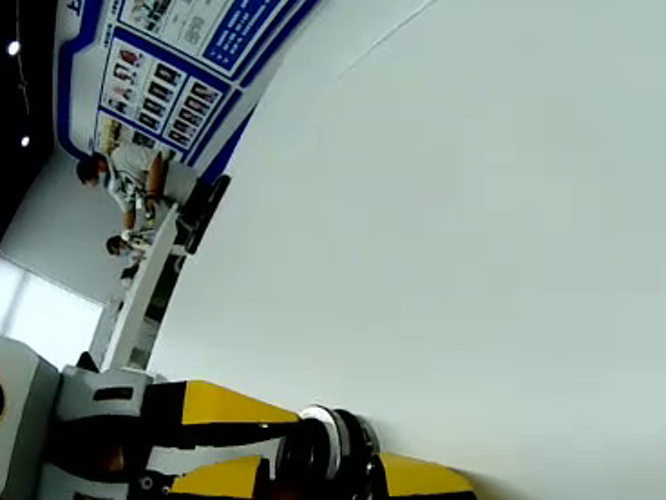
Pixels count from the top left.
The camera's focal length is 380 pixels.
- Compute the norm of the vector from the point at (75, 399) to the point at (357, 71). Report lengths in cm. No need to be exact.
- That's roughly 36 centimeters.
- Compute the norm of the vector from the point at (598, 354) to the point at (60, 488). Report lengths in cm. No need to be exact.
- That's roughly 20 centimeters.
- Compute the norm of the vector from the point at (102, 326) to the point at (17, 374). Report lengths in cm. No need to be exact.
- That's roughly 414 centimeters.
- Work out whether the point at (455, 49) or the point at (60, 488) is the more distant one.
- The point at (455, 49) is further.
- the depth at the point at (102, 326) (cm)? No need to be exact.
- It's roughly 347 centimeters from the lens.
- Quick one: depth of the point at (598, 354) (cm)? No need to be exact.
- Roughly 8 centimeters.
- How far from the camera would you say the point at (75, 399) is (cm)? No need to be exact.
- That's 14 centimeters.
